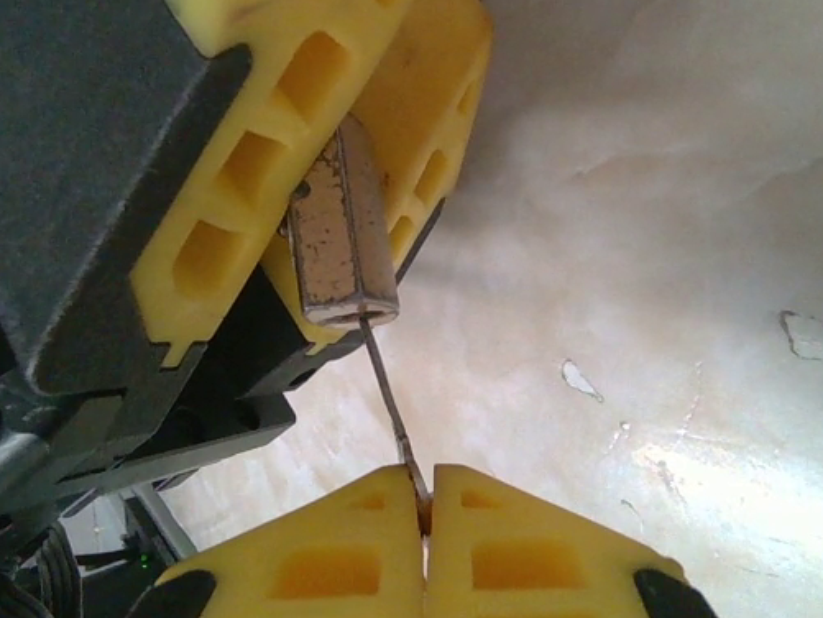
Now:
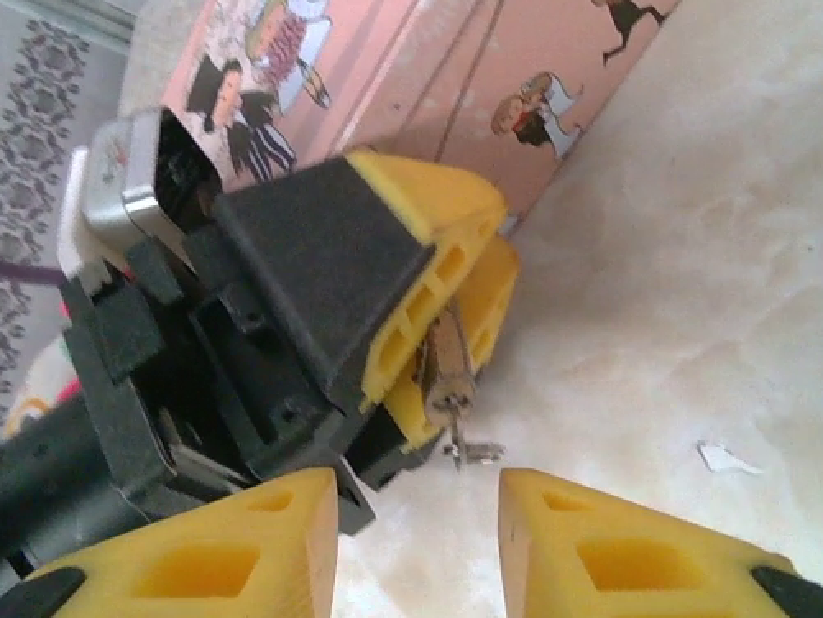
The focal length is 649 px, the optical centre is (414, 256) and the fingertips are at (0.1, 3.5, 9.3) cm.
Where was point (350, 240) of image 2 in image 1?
[67, 51]
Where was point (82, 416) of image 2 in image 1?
out of view
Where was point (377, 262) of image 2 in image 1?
[114, 102]
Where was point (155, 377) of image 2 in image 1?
out of view
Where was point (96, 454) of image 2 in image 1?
out of view
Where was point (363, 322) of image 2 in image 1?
[86, 246]
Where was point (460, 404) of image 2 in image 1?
[369, 316]
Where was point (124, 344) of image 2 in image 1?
out of view
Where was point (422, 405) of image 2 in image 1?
[305, 318]
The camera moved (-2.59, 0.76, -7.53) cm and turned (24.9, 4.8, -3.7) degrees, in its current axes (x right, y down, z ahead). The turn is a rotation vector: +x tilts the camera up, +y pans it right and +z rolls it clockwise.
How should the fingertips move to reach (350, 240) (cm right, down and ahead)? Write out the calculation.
In image 1: (67, 51)
Lens distortion: small
Without the rotation = (67, 51) rotated by (-24.9, -4.8, 3.7) degrees = (17, 314)
Disparity in x = 17 - 350 = -333 px
Pixels from centre = 17 - 414 = -397 px
Depth = (focal length · move right - pixels from centre · move ahead) / disparity = (649 · (-2.59) - (-397) · (-7.53)) / (-333) = (-1680.91 - 2989.41) / (-333) = -4670.32 / (-333) = 14.0 cm
Right of the camera = (x - centre x) · depth / focal length = (350 - 414) · 14.0 / 649 = -1.4 cm
Down from the camera = (y - centre y) · depth / focal length = (240 - 256) · 14.0 / 649 = -0.3 cm
Offset = (right, down, depth) - fingertips = (-1.4, -0.3, 14.0) - (0.1, 3.5, 9.3) = (-1.5, -3.8, 4.7) cm
Is that point where the fingertips would close? no
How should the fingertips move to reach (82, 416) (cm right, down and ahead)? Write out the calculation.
In image 1: out of view, so can't triangulate
Estimated depth ≈ 14.7 cm
Right of the camera = (x - centre x) · depth / focal length = (82 - 414) · 14.7 / 649 = -7.5 cm
Down from the camera = (y - centre y) · depth / focal length = (416 - 256) · 14.7 / 649 = 3.6 cm
Offset = (right, down, depth) - fingertips = (-7.5, 3.6, 14.7) - (0.1, 3.5, 9.3) = (-7.6, 0.1, 5.4) cm
Is that point where the fingertips would close? no
